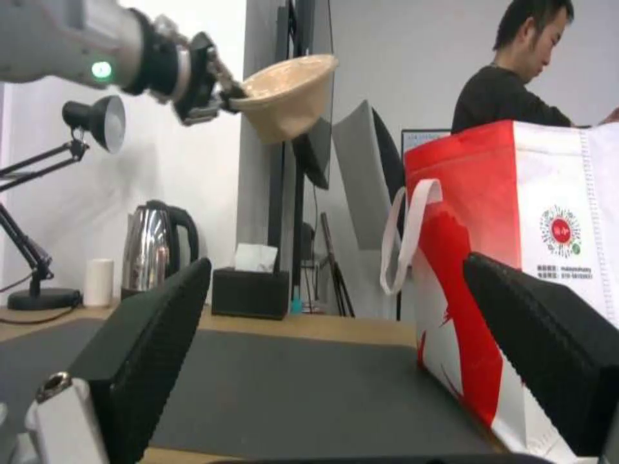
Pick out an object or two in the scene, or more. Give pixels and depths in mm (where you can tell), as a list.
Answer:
- black tissue box (249, 292): 861 mm
- bowl (289, 93)

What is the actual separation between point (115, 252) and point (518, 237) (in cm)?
110.6

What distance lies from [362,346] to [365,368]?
4.67 inches

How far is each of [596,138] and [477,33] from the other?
3300 mm

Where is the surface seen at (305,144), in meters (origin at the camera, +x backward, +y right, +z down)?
(-0.966, -0.015, -0.202)

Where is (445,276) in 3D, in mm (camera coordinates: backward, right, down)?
(-399, 170, 42)

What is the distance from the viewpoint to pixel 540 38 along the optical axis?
119.9 centimetres

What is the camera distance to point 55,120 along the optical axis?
106.0cm

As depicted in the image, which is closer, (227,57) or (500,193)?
(500,193)

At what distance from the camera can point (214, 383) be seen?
1.554 feet

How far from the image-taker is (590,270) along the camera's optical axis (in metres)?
0.331

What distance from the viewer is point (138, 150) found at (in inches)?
40.15

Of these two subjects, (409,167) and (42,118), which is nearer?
(409,167)

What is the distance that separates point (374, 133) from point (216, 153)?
1.004 meters

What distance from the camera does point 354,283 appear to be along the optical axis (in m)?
3.209

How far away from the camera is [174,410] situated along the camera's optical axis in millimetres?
397

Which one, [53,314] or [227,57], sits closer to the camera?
[53,314]

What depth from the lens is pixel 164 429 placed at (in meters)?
0.356
